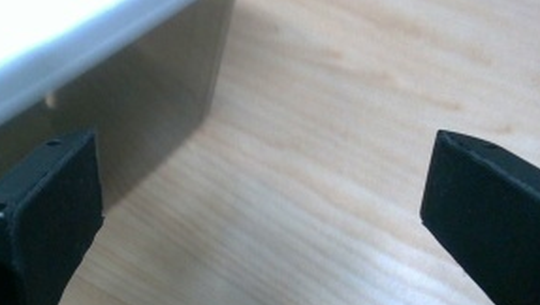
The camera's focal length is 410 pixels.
Question: Need depth of the spot at pixel (467, 4) from the camera. I need it in mm. A rough figure will do. Leave out the unit.
Answer: 357

Question: Need depth of the spot at pixel (198, 256) from the camera. I need it in mm. A rough figure will do. Leave out the unit.
Answer: 198

Question: Need depth of the spot at pixel (356, 189) from the camera. I need it in mm. A rough figure will do. Leave out the unit.
Answer: 235

Question: Need depth of the spot at pixel (480, 234) from the camera. I need it in mm. A rough figure will do. Leave out the unit.
Answer: 84

